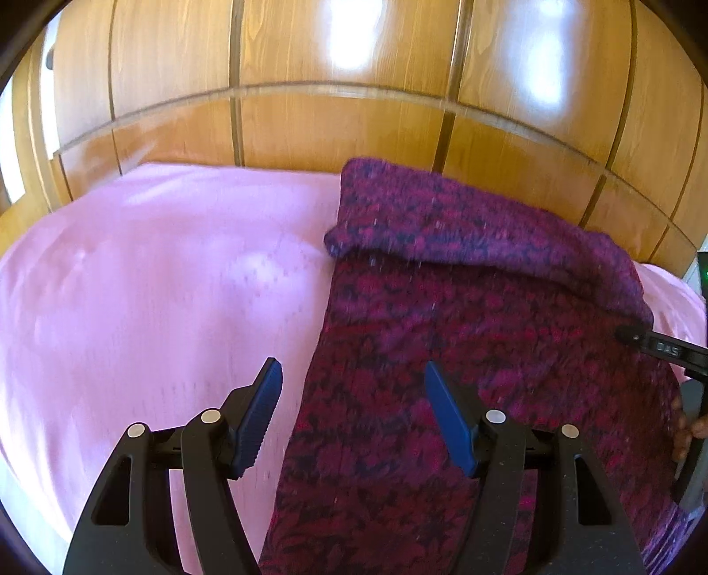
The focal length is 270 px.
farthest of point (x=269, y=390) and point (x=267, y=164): point (x=267, y=164)
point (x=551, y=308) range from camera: 18.5 centimetres
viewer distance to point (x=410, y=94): 35.2 centimetres
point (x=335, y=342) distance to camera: 15.7 centimetres
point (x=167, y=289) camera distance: 20.0 centimetres
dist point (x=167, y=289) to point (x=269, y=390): 17.2 centimetres
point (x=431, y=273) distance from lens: 20.4 centimetres
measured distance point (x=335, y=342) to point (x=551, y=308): 18.0 centimetres
